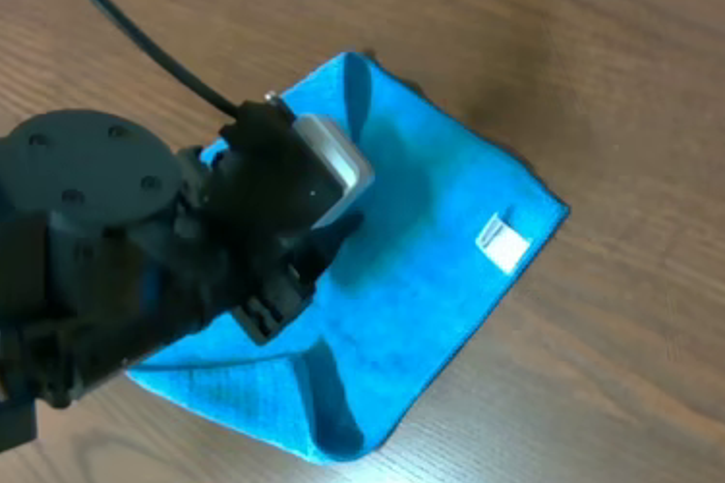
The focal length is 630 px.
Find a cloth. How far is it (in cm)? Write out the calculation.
Position in the image: (316, 393)
Opposite edges: (237, 429), (450, 118)
Apparent size = √((450 - 237)² + (429 - 118)²) = 377 px
Physical size ≈ 24.5 cm
Distance = focal length · physical size / apparent size = 630 · 24.5 / 377 = 40.9 cm
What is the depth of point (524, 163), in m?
0.373
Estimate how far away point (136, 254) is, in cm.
22.8
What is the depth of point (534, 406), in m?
0.366
